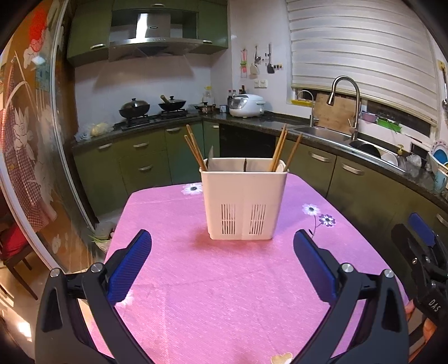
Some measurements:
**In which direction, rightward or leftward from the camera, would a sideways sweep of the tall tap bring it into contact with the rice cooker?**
leftward

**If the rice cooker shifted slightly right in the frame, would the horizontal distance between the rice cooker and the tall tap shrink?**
yes

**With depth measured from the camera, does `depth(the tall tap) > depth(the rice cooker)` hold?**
no

